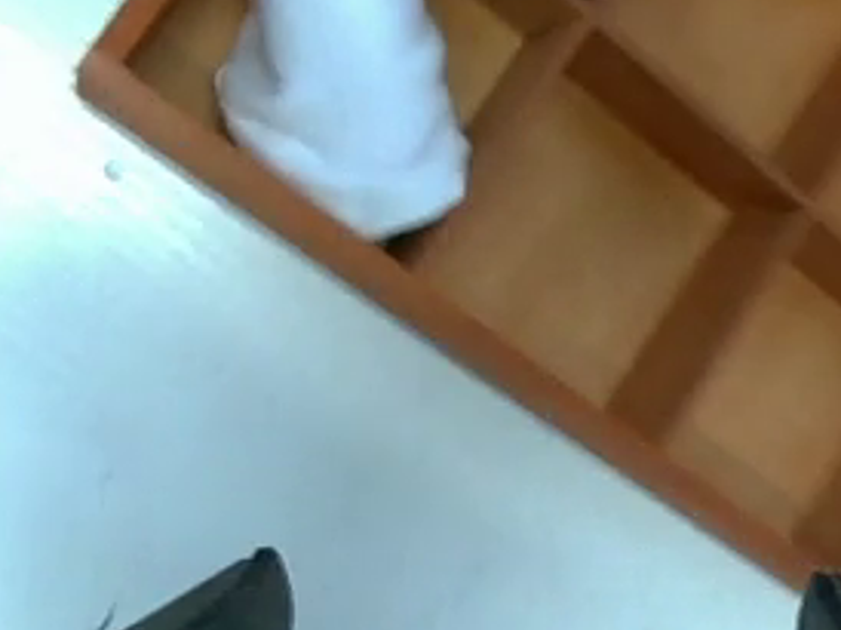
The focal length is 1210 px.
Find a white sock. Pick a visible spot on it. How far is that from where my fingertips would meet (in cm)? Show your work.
Where the fingertips would meet: pixel (543, 593), depth ≈ 14.9 cm
White sock: pixel (333, 90), depth ≈ 29.2 cm
Ahead = object depth - fingertip depth = 29.2 - 14.9 = 14.3 cm
Right of the fingertips ≈ -5.7 cm
Down from the fingertips ≈ -10.5 cm
Straight-line distance = √(ahead² + right² + down²) = √(14.3² + (-5.7)² + (-10.5)²) = 18.6 cm
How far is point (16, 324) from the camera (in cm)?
31.4
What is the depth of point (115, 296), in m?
0.322
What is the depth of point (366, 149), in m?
0.298
